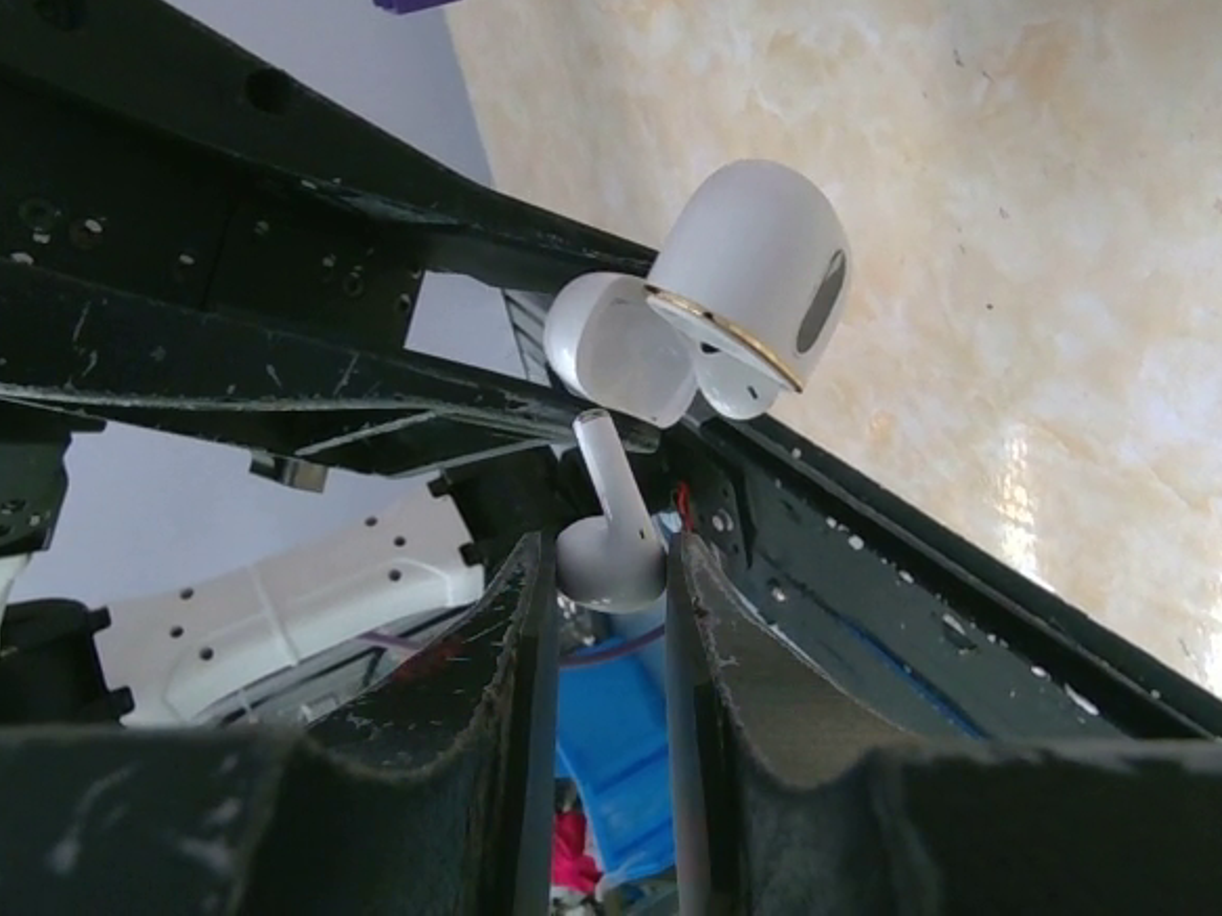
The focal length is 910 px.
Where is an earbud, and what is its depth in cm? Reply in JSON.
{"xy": [608, 548], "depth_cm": 13.4}
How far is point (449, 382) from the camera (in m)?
0.16
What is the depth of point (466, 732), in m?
0.07
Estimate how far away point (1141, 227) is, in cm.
22.7
